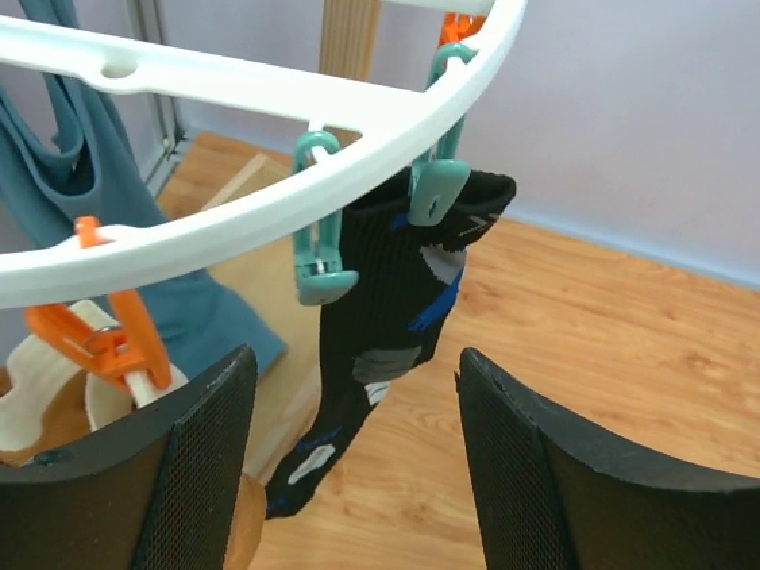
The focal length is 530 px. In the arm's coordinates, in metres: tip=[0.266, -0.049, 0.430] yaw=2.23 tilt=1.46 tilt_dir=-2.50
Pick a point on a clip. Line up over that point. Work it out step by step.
Clip: pixel (435, 187)
Going straight down, the gripper lands at: (294, 562)
Offset right in the picture ≈ 0.025 m
Offset up in the picture ≈ 0.067 m
Picture right, in the arm's axes = (cos(yaw), sin(yaw)) = (cos(2.23), sin(2.23)) = (-0.612, 0.790)
Picture up, in the arm's axes = (-sin(yaw), cos(yaw)) = (-0.790, -0.612)
Move = offset right × picture right + offset up × picture up = 0.025 × (-0.612, 0.790) + 0.067 × (-0.790, -0.612) = (-0.068, -0.021) m
Goal = tip + move = (0.266, -0.049) + (-0.068, -0.021) = (0.198, -0.070) m
Length of the move = √((-0.068)² + (-0.021)²) = 0.071 m
Already lined up (within 0.02 m)? 0.071 ≥ 0.02, so no
